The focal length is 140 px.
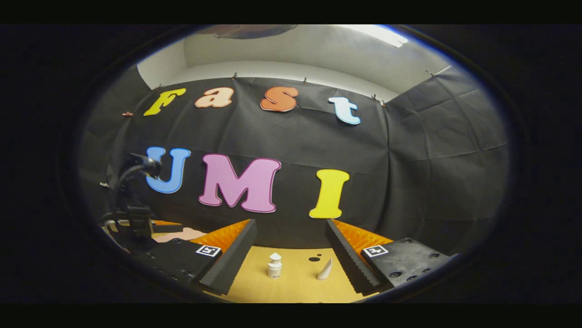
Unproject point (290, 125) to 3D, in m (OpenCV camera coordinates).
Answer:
(-0.003, -0.263, 0.603)

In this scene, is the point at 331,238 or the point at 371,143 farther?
the point at 371,143

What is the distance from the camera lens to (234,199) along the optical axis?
1.841 ft

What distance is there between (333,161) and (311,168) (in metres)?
0.114

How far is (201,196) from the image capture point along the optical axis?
54.0 centimetres

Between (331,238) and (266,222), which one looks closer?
(331,238)

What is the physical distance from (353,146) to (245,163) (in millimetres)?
530

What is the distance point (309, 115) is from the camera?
615 mm

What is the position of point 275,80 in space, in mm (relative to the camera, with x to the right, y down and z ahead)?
(-95, -651, 629)

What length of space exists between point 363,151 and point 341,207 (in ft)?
1.158

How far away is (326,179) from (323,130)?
10.54 inches

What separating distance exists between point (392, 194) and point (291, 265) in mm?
706

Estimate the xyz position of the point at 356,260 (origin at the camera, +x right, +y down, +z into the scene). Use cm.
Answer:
(4.1, 6.2, 6.2)

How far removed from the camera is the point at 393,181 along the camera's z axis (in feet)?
2.074

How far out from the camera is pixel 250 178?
569mm

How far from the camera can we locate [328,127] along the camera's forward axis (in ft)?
2.054

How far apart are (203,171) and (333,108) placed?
0.760 metres

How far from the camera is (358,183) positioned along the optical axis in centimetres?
63.8

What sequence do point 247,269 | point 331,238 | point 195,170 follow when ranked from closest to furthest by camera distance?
point 331,238, point 247,269, point 195,170

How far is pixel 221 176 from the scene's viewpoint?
0.551 metres

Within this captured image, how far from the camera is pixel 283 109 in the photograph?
24.12 inches

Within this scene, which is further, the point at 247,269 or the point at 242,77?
the point at 242,77

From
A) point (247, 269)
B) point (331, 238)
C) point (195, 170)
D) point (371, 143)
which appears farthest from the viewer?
point (371, 143)
